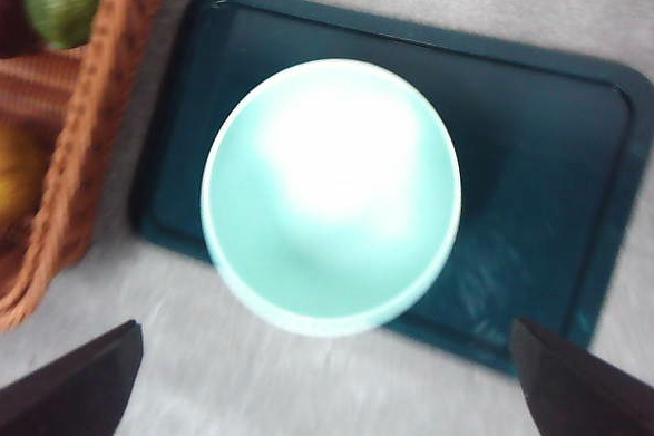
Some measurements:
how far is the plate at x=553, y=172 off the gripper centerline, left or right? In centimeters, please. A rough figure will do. 11 centimeters right.
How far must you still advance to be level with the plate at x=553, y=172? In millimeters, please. 141 millimeters.
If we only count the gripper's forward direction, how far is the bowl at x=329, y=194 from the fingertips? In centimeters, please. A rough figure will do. 16 centimeters.
